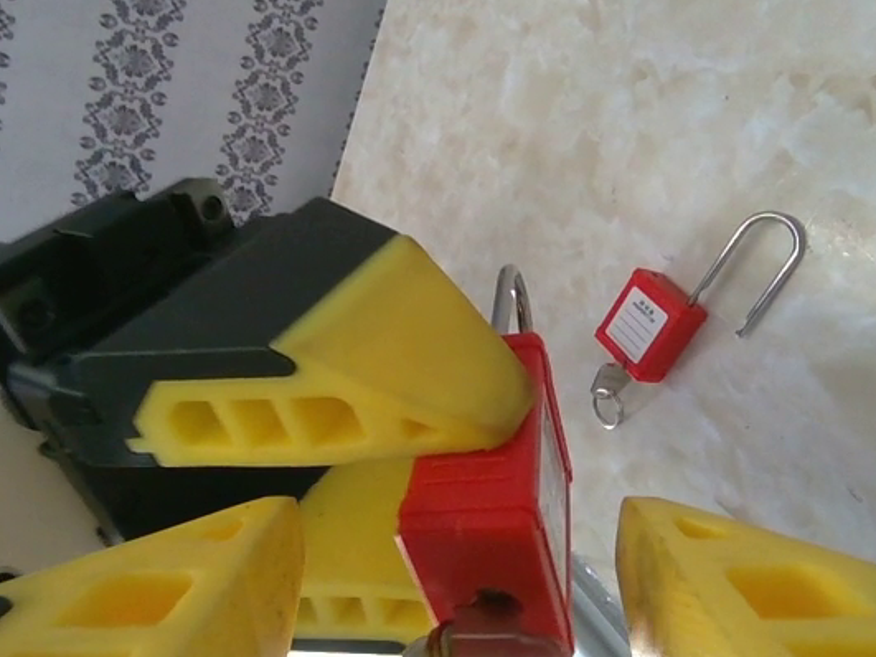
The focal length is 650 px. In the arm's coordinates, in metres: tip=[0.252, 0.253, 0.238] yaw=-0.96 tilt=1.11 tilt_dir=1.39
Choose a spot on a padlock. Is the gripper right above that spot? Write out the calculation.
Padlock: at (489, 492)
Spot straight below the gripper: (460, 529)
Error right in the image ≈ 0.003 m
Error up in the image ≈ 0.005 m
Image right, in the arm's axes = (cos(yaw), sin(yaw)) = (cos(-0.96), sin(-0.96)) = (0.574, -0.819)
Image up, in the arm's axes = (-sin(yaw), cos(yaw)) = (0.819, 0.574)
Move = error right × image right + error up × image up = 0.003 × (0.574, -0.819) + 0.005 × (0.819, 0.574) = (0.006, 0.000) m
New position = tip + move = (0.252, 0.253) + (0.006, 0.000) = (0.258, 0.253) m
Distance to move = √(0.006² + 0.000²) = 0.006 m
Lined up (within 0.02 m)? 0.006 < 0.02, so yes
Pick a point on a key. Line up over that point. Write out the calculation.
Key: at (480, 647)
Spot straight below the gripper: (460, 529)
Error right in the image ≈ -0.003 m
Error up in the image ≈ -0.018 m
Image right, in the arm's axes = (cos(yaw), sin(yaw)) = (cos(-0.96), sin(-0.96)) = (0.574, -0.819)
Image up, in the arm's axes = (-sin(yaw), cos(yaw)) = (0.819, 0.574)
Move = error right × image right + error up × image up = -0.003 × (0.574, -0.819) + (-0.018) × (0.819, 0.574) = (-0.016, -0.008) m
New position = tip + move = (0.252, 0.253) + (-0.016, -0.008) = (0.236, 0.245) m
Distance to move = √((-0.016)² + (-0.008)²) = 0.018 m
Lined up before moving (within 0.02 m)? 0.018 < 0.02, so yes
